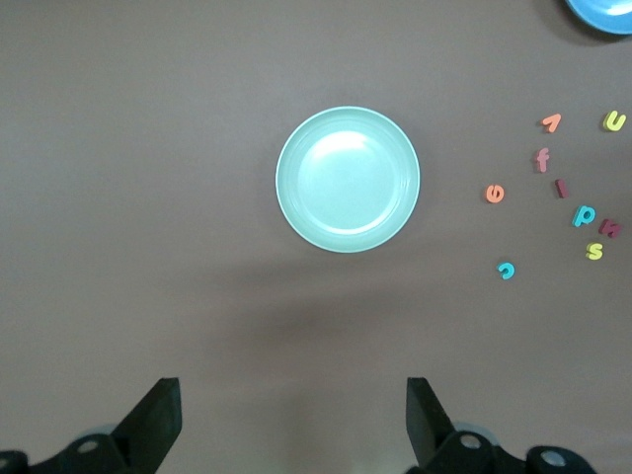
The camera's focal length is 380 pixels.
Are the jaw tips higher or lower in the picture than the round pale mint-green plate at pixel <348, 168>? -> The jaw tips are lower in the picture.
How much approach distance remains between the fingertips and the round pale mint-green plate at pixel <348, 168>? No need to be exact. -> Around 0.39 m forward.
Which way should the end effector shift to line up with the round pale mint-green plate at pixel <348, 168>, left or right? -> The round pale mint-green plate at pixel <348, 168>? right.
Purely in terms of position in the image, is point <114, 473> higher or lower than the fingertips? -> In the image, point <114, 473> appears lower than the fingertips.
